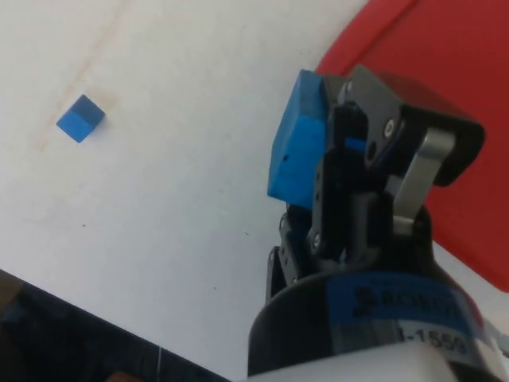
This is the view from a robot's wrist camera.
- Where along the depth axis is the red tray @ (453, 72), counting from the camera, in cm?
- 41.8 cm.
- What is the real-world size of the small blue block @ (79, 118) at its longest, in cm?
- 4.0 cm.
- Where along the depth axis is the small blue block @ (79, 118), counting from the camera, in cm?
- 46.4 cm.
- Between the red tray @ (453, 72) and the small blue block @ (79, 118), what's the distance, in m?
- 0.342 m.
